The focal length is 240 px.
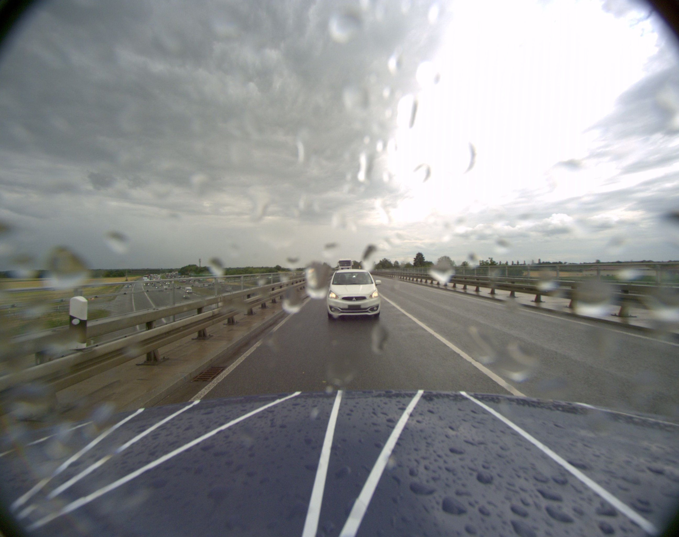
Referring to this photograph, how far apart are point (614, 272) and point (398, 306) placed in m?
8.18

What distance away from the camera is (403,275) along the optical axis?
27.6m

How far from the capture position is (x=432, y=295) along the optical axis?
1310cm

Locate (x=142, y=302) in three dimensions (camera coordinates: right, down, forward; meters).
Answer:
(-4.02, 0.64, 4.83)

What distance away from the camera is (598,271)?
31.6 ft

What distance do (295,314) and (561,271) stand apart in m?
12.4

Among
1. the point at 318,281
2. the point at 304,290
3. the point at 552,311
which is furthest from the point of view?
the point at 318,281

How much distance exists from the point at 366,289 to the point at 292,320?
8.60 ft

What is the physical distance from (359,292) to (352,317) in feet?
2.96

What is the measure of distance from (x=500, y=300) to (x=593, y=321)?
393 cm

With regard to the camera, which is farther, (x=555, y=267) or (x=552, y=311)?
(x=555, y=267)

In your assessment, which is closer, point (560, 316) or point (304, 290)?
point (560, 316)

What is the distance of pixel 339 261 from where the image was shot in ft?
146

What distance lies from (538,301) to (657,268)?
352cm

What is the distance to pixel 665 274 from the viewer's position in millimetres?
7657

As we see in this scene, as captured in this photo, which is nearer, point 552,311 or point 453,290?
point 552,311

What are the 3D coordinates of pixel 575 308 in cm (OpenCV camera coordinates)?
(720, 113, 732)

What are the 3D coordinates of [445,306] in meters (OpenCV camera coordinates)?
(4.19, 1.40, 9.52)

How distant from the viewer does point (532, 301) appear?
9.50m

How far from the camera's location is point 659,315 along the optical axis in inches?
202

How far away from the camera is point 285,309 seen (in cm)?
954

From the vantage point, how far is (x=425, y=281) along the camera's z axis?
2285cm

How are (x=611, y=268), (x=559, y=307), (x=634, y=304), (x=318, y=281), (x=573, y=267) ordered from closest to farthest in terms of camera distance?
(x=634, y=304)
(x=559, y=307)
(x=611, y=268)
(x=573, y=267)
(x=318, y=281)
